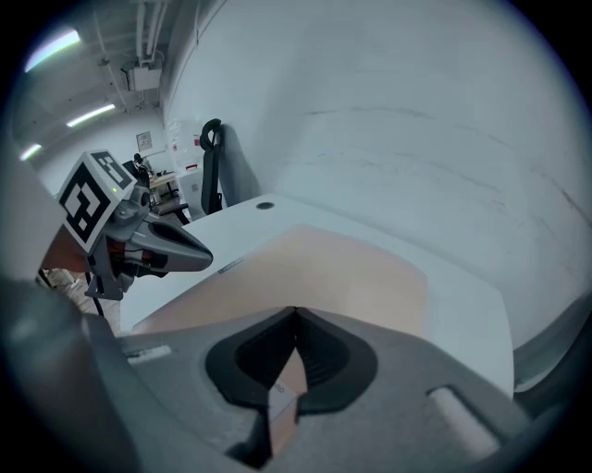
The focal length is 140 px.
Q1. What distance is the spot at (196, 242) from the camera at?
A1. around 168 mm

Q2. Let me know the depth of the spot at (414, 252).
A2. around 306 mm

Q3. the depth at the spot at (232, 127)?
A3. around 628 mm

